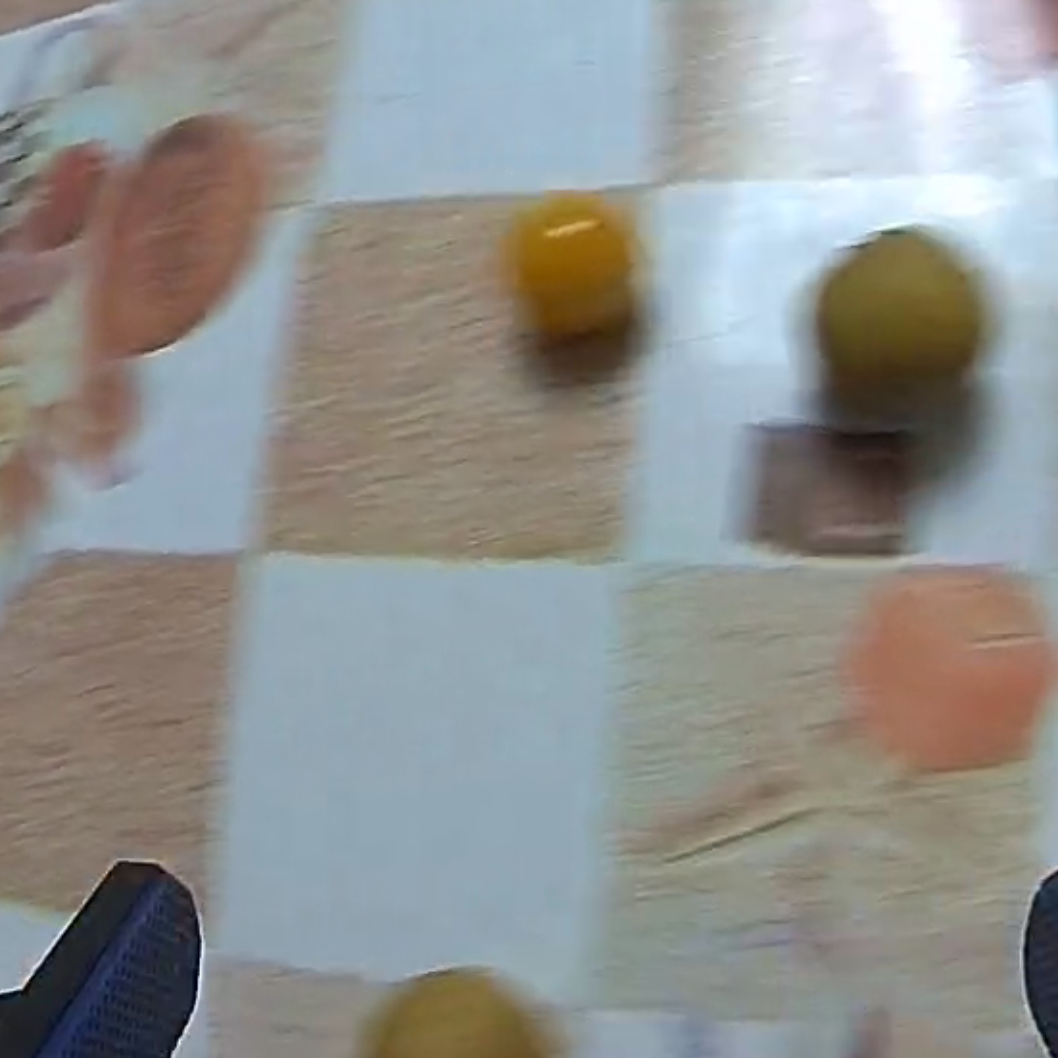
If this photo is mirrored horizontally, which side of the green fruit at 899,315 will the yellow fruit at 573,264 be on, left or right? right
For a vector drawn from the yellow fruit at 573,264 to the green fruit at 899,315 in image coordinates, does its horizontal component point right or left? right
